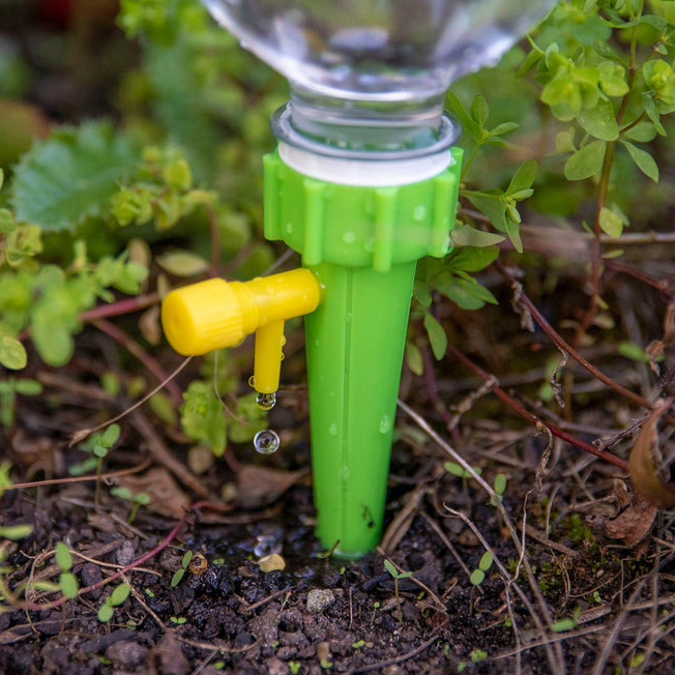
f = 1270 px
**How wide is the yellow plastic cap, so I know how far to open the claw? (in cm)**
1.5 cm

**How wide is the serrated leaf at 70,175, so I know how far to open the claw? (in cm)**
2.2 cm

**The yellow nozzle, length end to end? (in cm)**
2.9 cm

